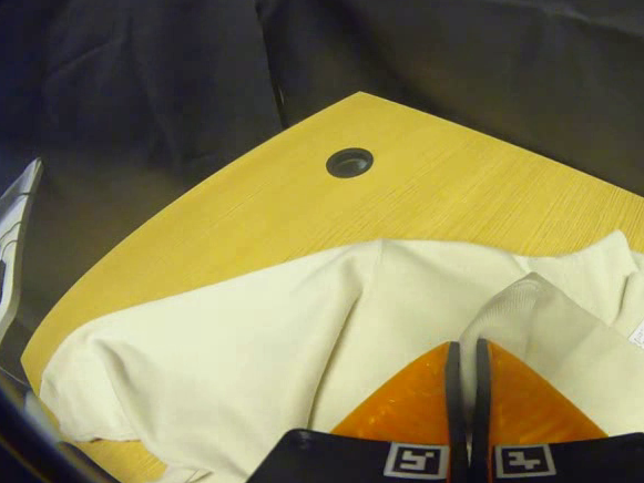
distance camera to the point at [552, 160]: 33.9 centimetres.
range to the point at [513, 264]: 24.4 centimetres.
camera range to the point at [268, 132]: 76.2 centimetres.
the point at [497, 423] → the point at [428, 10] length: 46.2 centimetres.
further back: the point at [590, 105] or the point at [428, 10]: The point at [428, 10].
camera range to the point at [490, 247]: 26.1 centimetres.
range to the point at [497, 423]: 7.9 centimetres.
